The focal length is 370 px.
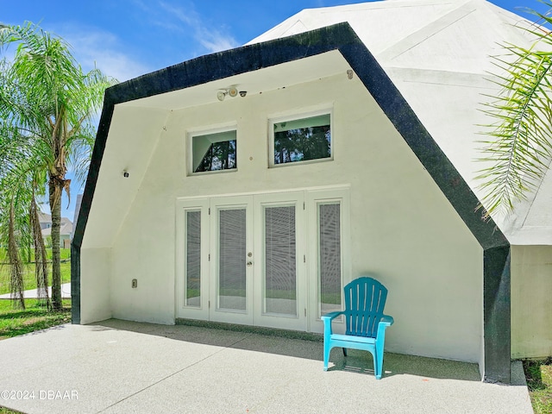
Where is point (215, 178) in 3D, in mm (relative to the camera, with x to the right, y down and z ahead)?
(-1093, -504, 6660)

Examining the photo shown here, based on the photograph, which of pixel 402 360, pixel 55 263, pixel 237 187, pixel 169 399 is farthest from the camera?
pixel 55 263

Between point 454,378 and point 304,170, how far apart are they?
11.2 feet

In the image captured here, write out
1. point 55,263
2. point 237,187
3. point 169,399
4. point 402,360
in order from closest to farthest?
point 169,399 < point 402,360 < point 237,187 < point 55,263

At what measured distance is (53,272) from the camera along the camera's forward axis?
8008 mm

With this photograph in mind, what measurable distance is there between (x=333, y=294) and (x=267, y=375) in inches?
68.5

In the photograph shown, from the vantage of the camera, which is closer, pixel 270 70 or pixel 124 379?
pixel 124 379

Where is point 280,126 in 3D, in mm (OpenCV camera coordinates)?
(80, -1359, 6242)

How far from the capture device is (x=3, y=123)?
698cm

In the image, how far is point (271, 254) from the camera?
20.3 ft

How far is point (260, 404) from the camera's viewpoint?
3652 mm

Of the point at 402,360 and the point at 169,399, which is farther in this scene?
the point at 402,360

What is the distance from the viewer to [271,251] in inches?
244

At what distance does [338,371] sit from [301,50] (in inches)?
156

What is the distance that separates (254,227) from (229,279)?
1.06 m

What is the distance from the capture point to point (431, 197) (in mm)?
4965

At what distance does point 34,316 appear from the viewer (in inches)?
308

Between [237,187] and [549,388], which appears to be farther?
[237,187]

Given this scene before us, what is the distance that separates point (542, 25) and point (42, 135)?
27.9ft

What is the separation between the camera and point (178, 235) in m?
7.00

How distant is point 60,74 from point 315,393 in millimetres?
7507

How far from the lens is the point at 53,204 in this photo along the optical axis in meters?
8.13

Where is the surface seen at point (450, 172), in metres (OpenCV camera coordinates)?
(1.77, -0.35, 3.76)
